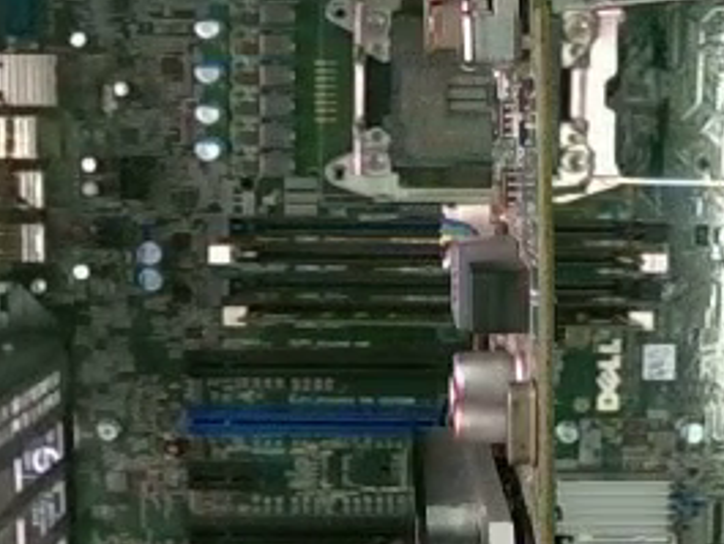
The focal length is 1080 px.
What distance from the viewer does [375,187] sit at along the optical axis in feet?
1.237

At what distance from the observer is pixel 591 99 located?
0.364 metres

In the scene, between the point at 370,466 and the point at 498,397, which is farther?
the point at 370,466

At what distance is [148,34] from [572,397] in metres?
0.196

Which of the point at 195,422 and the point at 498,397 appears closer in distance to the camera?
the point at 498,397

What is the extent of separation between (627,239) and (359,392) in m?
0.109

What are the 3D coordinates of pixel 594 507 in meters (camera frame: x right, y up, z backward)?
(0.084, -0.085, -0.384)

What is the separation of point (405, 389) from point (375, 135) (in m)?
0.091

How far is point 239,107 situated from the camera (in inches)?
14.86

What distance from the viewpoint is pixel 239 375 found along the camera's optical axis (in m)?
0.385

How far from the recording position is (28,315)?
1.234 feet

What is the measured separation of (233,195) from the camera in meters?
0.381

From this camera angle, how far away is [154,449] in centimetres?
39.3

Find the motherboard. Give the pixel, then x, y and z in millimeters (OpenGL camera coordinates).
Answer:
(321, 293), at (-14, -8, -382)

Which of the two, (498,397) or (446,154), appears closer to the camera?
(498,397)

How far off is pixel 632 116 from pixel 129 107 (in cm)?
17.5

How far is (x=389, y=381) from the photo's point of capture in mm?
385

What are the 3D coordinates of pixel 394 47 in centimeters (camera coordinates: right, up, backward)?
(1.2, 7.7, -37.1)
